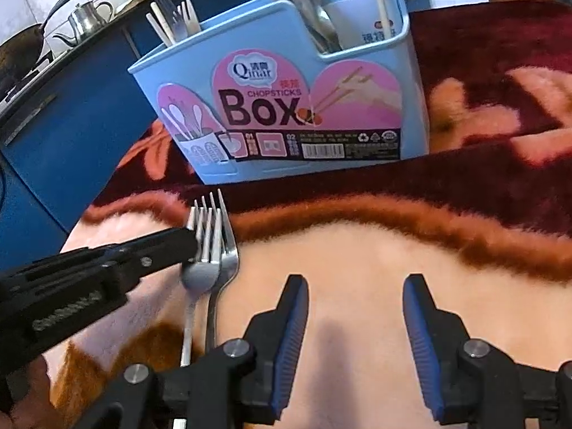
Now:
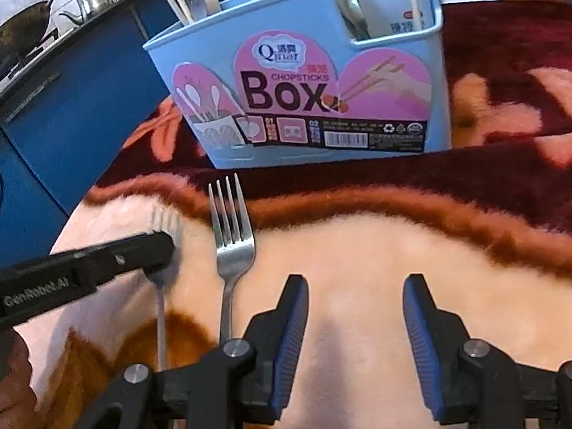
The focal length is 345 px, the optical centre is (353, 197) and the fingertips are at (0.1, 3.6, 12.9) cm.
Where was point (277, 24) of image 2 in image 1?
[249, 43]
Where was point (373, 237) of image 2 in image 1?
[350, 245]
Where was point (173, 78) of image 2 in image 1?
[158, 99]
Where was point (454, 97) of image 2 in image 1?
[432, 103]
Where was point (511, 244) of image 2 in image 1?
[483, 246]
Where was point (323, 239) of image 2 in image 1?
[303, 249]
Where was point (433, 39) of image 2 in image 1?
[400, 47]
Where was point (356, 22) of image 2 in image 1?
[327, 35]
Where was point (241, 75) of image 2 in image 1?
[219, 93]
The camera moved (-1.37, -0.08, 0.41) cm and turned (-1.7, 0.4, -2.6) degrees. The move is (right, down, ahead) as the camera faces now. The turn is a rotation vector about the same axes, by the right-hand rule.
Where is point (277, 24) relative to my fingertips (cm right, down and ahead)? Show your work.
Same point in image 1: (249, 43)
Lens distortion: too large to triangulate
Depth by eye ~ 15.6 cm
Right of the camera ~ -3.8 cm
Down from the camera ~ -8.8 cm
Offset = (right, down, depth) - fingertips = (-3.8, -8.8, 15.6) - (0.1, 3.6, 12.9) = (-3.9, -12.4, 2.7) cm
Between the fingers? no
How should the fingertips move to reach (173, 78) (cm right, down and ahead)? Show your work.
Same point in image 1: (158, 99)
Lens distortion: too large to triangulate
Depth by eye ~ 19.9 cm
Right of the camera ~ -12.1 cm
Down from the camera ~ -8.0 cm
Offset = (right, down, depth) - fingertips = (-12.1, -8.0, 19.9) - (0.1, 3.6, 12.9) = (-12.2, -11.6, 7.0) cm
Between the fingers? no
